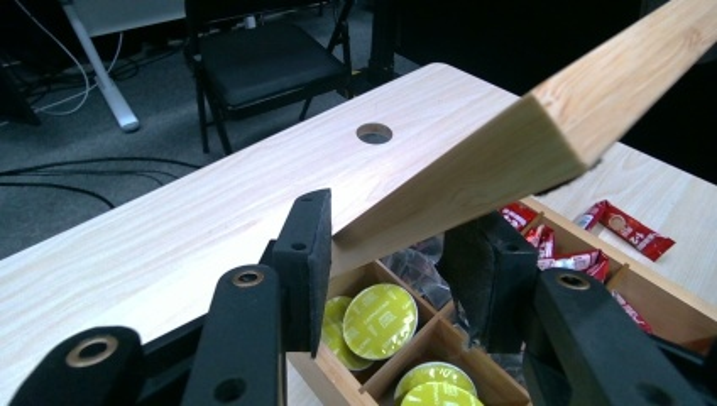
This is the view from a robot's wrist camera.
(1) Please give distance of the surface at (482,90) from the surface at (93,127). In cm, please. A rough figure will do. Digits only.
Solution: 162
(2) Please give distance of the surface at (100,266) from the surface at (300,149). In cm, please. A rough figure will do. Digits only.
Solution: 25
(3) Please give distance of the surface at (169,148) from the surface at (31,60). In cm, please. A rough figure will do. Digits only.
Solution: 87
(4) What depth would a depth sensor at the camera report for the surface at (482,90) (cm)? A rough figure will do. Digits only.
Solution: 60
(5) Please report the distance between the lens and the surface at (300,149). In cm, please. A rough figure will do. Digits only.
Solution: 47
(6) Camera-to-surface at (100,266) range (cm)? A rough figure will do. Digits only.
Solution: 34
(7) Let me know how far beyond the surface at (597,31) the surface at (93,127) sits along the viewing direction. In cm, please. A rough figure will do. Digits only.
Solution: 59
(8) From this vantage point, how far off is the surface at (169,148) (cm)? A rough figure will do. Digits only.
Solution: 146
